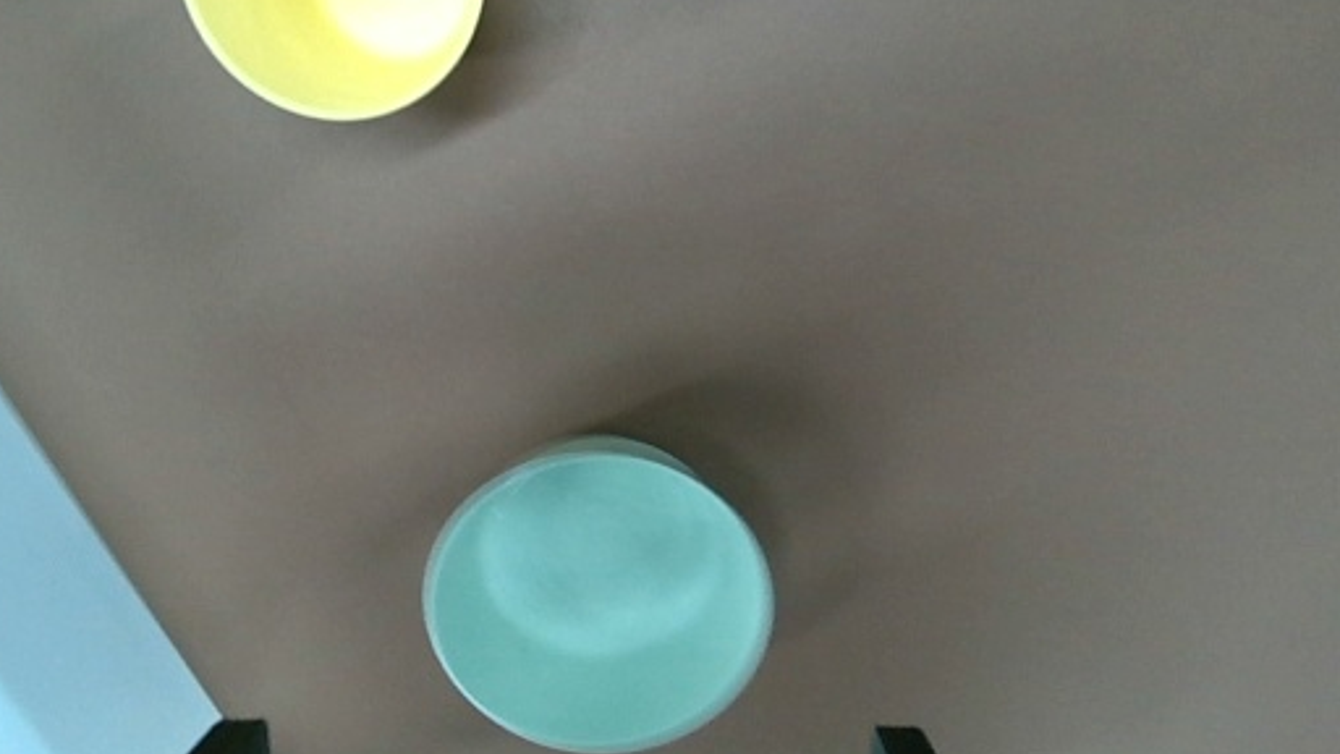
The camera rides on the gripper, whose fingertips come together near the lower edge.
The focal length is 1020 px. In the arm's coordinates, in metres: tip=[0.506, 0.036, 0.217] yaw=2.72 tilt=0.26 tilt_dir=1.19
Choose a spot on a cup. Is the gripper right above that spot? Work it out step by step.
Cup: pixel (598, 603)
Where the gripper would land: (601, 322)
Gap right in the picture ≈ -0.005 m
Gap up in the picture ≈ -0.115 m
Picture right, in the arm's axes = (cos(yaw), sin(yaw)) = (cos(2.72), sin(2.72)) = (-0.912, 0.409)
Picture up, in the arm's axes = (-sin(yaw), cos(yaw)) = (-0.409, -0.912)
Move = gap right × picture right + gap up × picture up = -0.005 × (-0.912, 0.409) + (-0.115) × (-0.409, -0.912) = (0.052, 0.103) m
Goal = tip + move = (0.506, 0.036) + (0.052, 0.103) = (0.558, 0.139) m
Length of the move = √(0.052² + 0.103²) = 0.115 m
Lined up (within 0.02 m)? 0.115 ≥ 0.02, so no
